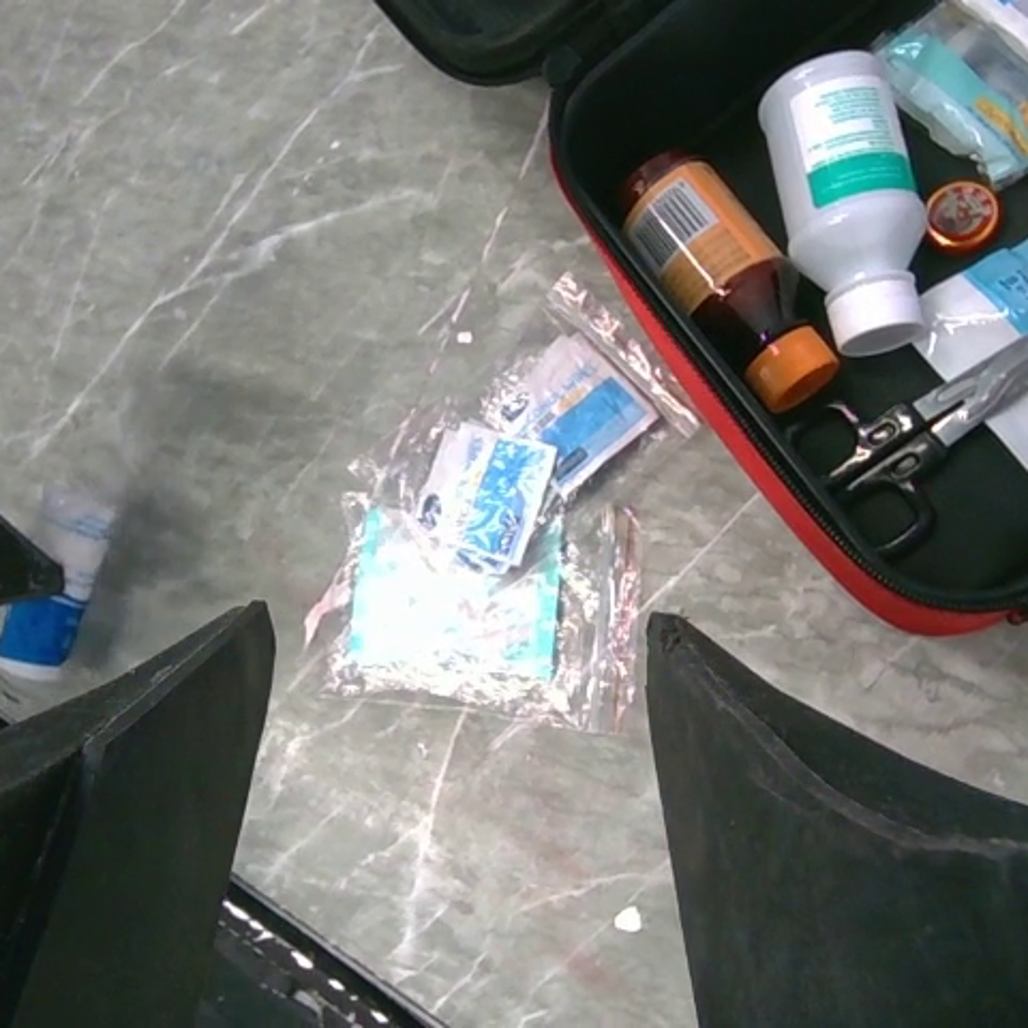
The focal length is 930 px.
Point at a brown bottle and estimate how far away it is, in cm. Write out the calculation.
Pixel: (701, 240)
Opposite edges: (641, 170), (819, 389)
Apparent span = √((819 - 641)² + (389 - 170)²) = 282 px
Physical span ≈ 10.1 cm
Depth = focal length · physical span / apparent span = 930 · 10.1 / 282 = 33.3 cm
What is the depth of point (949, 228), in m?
0.328
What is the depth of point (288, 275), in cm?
44.8
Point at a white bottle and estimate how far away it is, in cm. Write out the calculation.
Pixel: (853, 208)
Opposite edges: (807, 63), (890, 347)
Apparent span = √((890 - 807)² + (347 - 63)²) = 296 px
Physical span ≈ 10.3 cm
Depth = focal length · physical span / apparent span = 930 · 10.3 / 296 = 32.4 cm
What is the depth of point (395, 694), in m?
0.390
